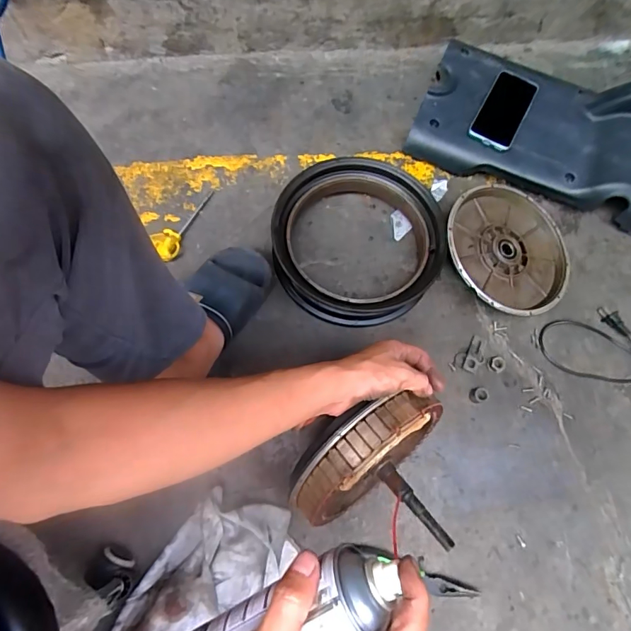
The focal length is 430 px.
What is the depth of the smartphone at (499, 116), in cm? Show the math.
Edges: (519, 77), (485, 145)
Physical span parallel to the image plane ≈ 13.3 cm
Span in the image = sqrt((519 - 485)^2 + (145 - 77)^2) = 76 px
Distance from the camera = focal length * physical span / span in the image = 430 * 13.3 / 76 = 75.2 cm
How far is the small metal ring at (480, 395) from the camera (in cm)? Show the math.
Edges: (468, 395), (488, 395)
Physical span parallel to the image plane ≈ 3.1 cm
Span in the image = 488 - 468 = 20 px
Distance from the camera = focal length * physical span / span in the image = 430 * 3.1 / 20 = 66.7 cm
